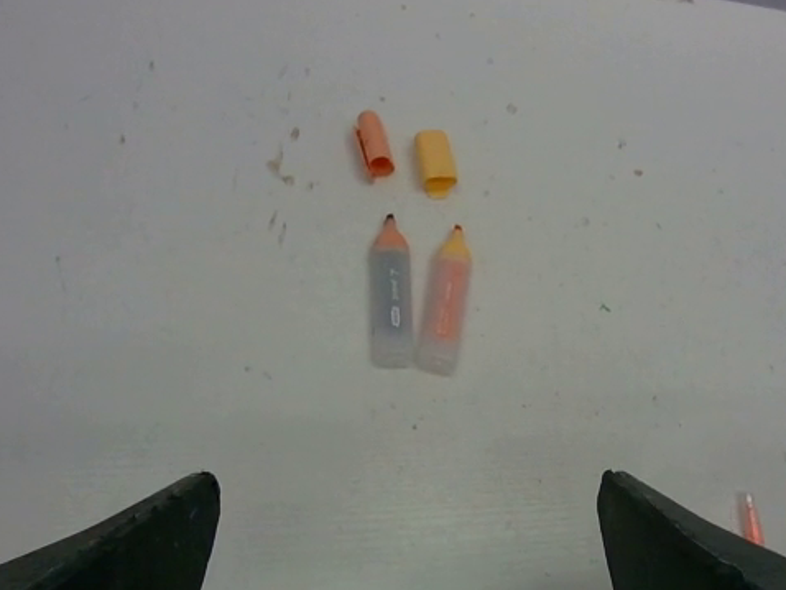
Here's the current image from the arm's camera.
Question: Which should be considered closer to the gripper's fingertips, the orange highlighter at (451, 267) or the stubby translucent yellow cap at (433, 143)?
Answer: orange highlighter

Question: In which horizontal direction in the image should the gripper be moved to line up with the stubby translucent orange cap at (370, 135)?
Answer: left

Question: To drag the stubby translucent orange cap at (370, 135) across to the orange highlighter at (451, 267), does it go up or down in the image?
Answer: down

